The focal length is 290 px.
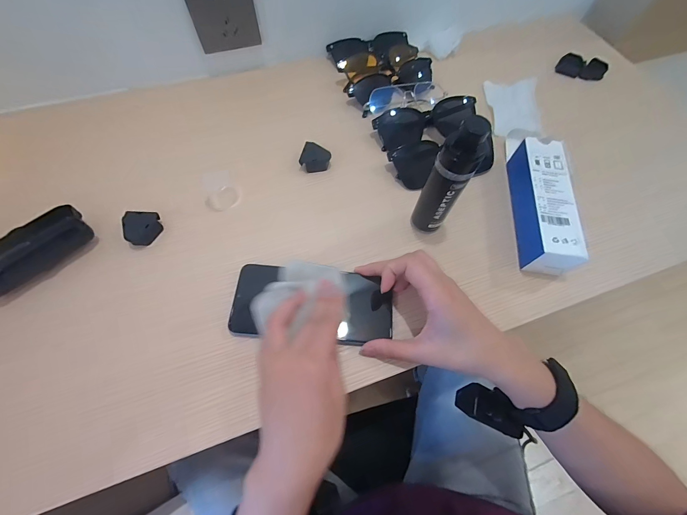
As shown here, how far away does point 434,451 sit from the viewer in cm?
49.3

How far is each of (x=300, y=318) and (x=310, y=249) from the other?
0.538ft

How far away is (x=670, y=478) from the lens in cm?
25.9

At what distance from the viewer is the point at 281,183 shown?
409mm

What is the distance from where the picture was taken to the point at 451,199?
11.42 inches

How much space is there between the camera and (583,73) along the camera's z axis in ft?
1.577

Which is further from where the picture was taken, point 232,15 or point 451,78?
point 451,78

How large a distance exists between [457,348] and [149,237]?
1.118 feet

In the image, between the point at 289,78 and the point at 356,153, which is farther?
the point at 289,78

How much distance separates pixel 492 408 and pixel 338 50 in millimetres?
546

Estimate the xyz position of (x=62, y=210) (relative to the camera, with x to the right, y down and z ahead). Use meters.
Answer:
(-0.306, -0.051, 0.319)

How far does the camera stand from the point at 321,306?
0.281 meters

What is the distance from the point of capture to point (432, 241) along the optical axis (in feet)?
1.154

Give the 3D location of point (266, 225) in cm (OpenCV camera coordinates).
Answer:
(-10.8, -4.4, 40.7)

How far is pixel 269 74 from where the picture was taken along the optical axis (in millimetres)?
474

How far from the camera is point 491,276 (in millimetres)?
330

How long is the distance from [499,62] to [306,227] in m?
0.410

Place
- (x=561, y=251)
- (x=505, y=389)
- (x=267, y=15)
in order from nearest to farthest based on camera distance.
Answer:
(x=505, y=389) < (x=561, y=251) < (x=267, y=15)

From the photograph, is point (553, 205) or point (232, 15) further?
point (232, 15)

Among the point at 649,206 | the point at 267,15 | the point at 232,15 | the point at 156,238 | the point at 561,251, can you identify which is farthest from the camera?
the point at 649,206

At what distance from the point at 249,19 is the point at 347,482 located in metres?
0.758

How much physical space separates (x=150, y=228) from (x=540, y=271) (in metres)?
0.432

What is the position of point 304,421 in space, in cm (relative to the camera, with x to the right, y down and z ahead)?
(-2.9, 12.3, 21.9)
